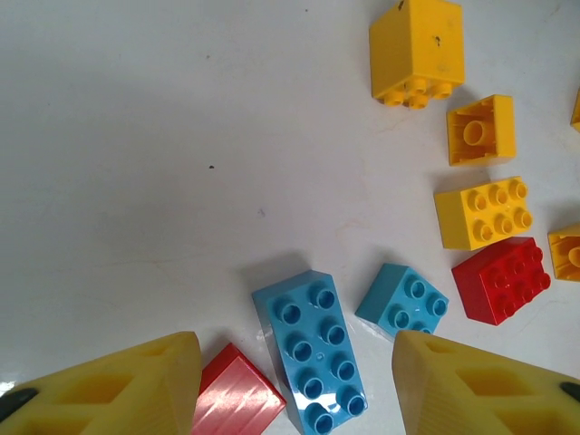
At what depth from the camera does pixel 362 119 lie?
18.4 centimetres

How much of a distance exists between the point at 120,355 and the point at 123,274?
6.8 centimetres

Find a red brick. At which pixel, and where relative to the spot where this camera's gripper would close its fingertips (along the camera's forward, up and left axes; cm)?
(237, 394), offset (4.8, -3.6, 2.3)

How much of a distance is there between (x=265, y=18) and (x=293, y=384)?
163mm

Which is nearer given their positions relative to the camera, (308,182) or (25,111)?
(25,111)

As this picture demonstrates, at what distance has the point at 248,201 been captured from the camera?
15.9 centimetres

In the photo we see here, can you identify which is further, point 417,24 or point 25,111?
point 417,24

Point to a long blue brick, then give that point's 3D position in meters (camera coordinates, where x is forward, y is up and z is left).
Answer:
(313, 349), at (0.143, -0.053, -0.009)

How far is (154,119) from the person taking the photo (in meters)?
0.145

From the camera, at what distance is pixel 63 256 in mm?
132

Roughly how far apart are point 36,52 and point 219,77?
2.68 inches

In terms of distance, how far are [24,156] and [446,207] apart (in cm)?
19.4

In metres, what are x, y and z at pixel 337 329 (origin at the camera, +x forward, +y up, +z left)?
(0.152, -0.048, -0.020)

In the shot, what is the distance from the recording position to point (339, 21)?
0.181 m

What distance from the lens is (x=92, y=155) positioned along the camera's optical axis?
0.136 m

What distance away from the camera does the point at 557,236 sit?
23.4cm

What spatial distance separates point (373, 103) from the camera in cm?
18.7

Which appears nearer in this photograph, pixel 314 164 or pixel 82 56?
pixel 82 56

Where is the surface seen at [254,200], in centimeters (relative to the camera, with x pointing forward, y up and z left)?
(16.0, 0.7, 1.6)
